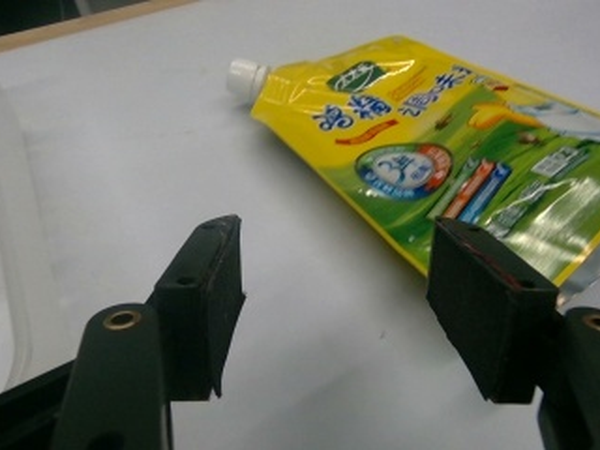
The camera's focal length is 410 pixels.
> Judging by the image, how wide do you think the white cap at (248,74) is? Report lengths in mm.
roughly 21 mm
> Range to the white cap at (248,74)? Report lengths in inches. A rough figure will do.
roughly 9 in
